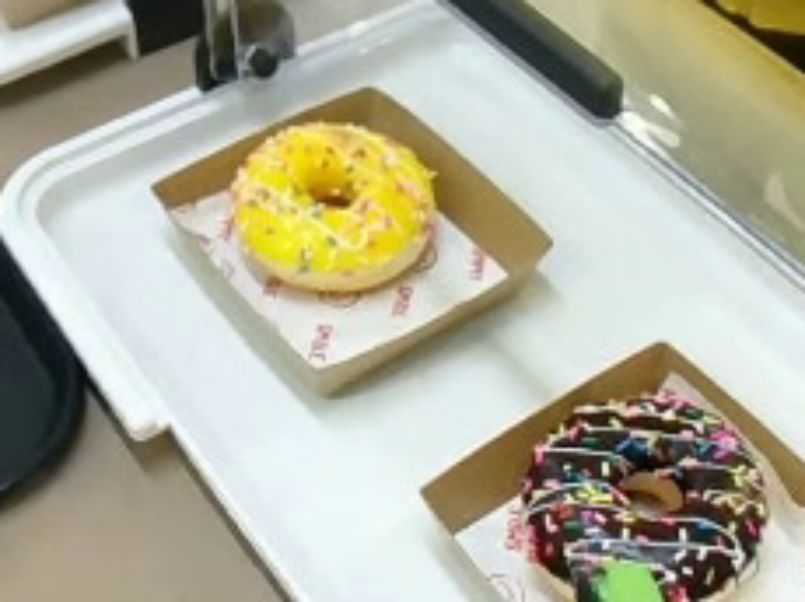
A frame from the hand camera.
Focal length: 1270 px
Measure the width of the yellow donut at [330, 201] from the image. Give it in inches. 3.5 in
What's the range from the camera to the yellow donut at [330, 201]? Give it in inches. 23.0 in
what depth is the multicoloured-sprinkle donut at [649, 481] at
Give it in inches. 17.7 in
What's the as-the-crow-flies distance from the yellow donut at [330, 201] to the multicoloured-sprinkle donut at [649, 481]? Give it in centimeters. 20.5 cm
